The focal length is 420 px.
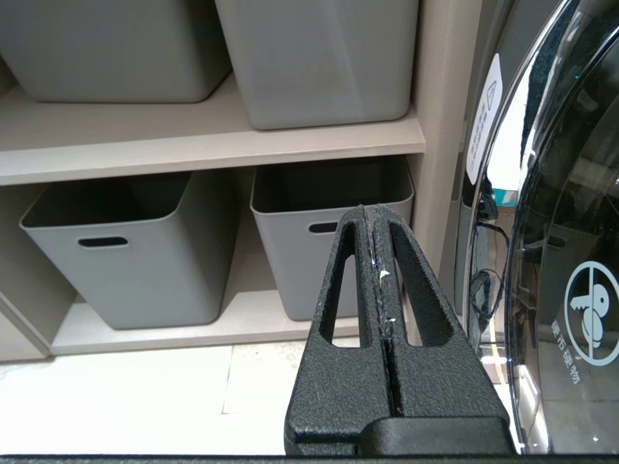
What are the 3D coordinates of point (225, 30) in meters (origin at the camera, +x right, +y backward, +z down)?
(-0.100, -0.499, -0.239)

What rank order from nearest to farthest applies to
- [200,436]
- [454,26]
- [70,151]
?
[454,26], [70,151], [200,436]

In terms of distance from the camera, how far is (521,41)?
241 mm

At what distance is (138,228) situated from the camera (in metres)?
0.656

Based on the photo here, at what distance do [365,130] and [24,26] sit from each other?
0.516 metres

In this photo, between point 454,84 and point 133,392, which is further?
point 133,392

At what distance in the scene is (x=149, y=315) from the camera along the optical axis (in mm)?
822

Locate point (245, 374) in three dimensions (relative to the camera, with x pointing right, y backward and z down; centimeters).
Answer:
(-12.0, -79.5, 26.9)

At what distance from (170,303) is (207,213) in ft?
0.599

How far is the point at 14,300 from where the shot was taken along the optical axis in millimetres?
755

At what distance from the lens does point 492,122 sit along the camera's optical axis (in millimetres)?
277

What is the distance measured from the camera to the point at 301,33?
0.492 metres

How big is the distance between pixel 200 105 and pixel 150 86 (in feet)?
0.269

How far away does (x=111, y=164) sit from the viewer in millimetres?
573

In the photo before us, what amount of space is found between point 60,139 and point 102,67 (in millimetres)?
128

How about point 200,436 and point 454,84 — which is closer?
point 454,84

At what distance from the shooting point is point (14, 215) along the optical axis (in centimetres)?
76.6

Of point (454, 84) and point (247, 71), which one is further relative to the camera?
point (247, 71)

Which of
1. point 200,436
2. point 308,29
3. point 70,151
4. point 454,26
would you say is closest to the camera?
point 454,26

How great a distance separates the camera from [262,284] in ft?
2.962

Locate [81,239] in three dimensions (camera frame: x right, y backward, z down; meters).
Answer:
(-0.357, -0.674, 0.012)

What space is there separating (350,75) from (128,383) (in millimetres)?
690

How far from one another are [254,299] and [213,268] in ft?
0.395
